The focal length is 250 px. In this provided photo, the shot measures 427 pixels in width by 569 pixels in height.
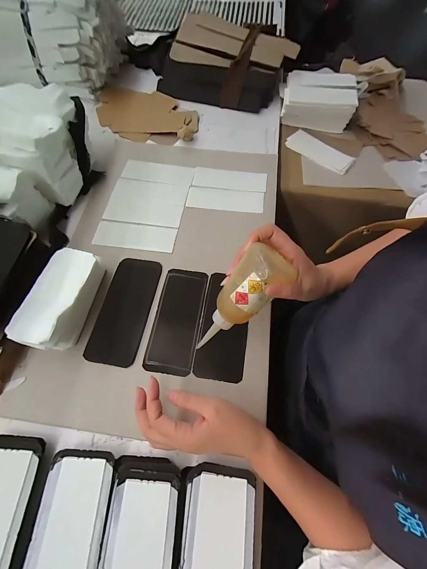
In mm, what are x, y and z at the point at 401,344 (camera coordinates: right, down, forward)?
(153, 49, 200)

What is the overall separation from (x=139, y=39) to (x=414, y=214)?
0.940 meters

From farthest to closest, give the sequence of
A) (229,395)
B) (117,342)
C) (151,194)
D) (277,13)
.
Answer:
(277,13), (151,194), (117,342), (229,395)

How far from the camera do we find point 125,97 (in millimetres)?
586

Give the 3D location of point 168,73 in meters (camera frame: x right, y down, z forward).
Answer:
(-0.112, -0.521, 0.603)

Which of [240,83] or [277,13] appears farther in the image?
[277,13]

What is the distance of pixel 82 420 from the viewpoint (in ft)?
1.065

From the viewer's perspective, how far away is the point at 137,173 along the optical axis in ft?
1.646

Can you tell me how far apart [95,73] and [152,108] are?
0.153 meters

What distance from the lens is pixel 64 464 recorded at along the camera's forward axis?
286 millimetres

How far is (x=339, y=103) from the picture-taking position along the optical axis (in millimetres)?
523

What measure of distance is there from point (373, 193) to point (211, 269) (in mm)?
379

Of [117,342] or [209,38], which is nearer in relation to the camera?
[117,342]

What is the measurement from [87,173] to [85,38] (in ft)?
0.947

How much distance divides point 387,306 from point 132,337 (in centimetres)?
32.3

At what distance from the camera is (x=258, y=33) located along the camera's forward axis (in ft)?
1.813

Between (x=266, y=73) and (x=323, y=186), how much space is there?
30.1 cm

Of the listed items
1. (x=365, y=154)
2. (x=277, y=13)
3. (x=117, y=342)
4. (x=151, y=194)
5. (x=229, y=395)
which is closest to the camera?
(x=229, y=395)

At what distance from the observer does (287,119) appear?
0.572 meters

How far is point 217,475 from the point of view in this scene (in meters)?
0.279

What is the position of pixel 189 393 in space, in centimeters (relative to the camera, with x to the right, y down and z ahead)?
(-2.9, 12.9, 29.0)

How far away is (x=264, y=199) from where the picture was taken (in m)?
0.477

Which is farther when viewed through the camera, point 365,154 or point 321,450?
point 365,154
